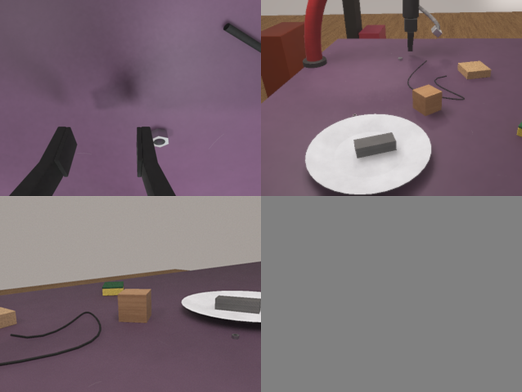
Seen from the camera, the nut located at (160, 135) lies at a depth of 14.2cm.
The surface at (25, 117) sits 13.8cm from the camera.
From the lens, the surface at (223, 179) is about 22.4cm away.
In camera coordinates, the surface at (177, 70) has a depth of 10.5cm.
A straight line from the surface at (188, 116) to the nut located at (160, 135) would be 2.9cm long.
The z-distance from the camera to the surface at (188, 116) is 13.5cm.
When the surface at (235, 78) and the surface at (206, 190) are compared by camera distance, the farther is the surface at (206, 190).
